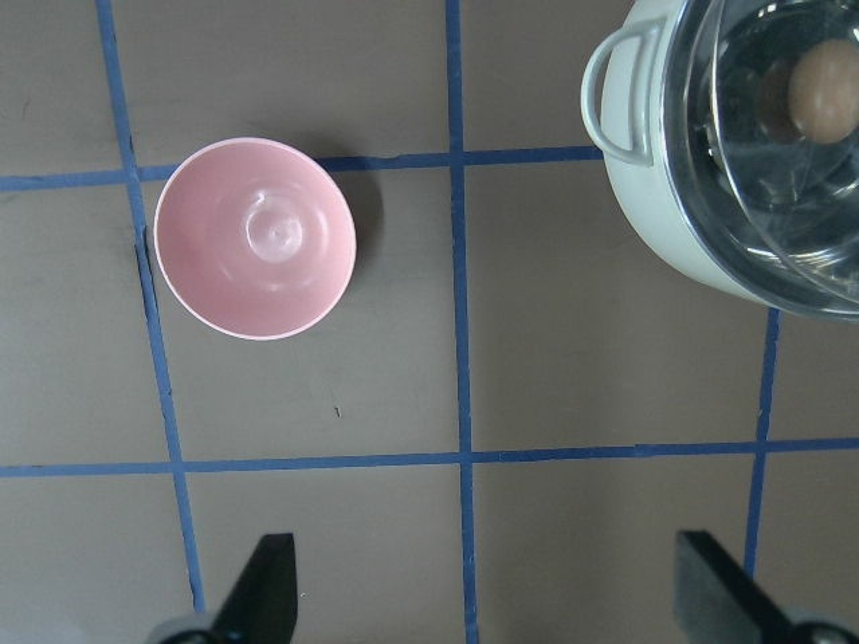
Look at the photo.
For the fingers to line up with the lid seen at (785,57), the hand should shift 202 mm right.
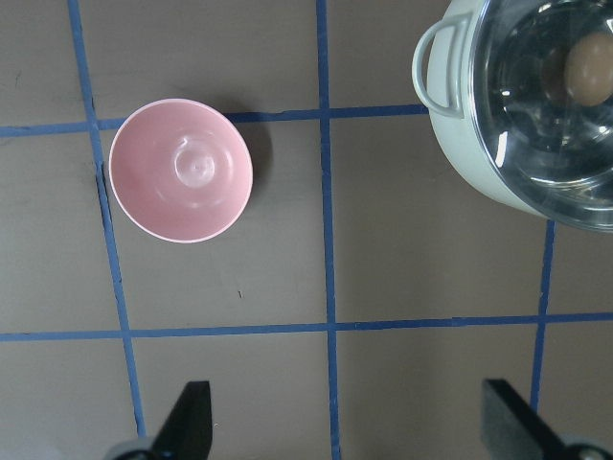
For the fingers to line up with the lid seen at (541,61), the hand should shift 189 mm right.
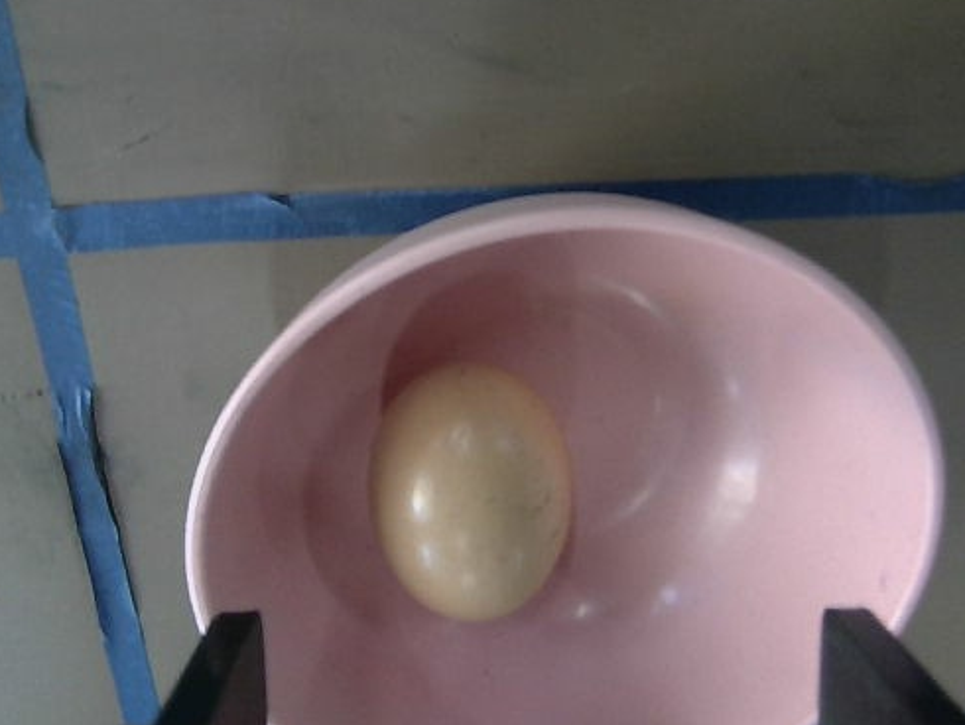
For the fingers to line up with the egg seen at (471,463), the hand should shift 11 mm left.
